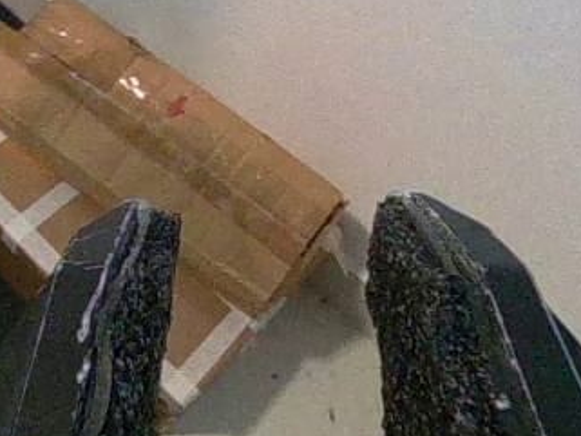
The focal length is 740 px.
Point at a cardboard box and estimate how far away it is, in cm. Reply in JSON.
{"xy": [118, 120], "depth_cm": 73.4}
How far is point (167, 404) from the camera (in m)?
0.695
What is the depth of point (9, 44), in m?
0.739
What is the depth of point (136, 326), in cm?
8.5
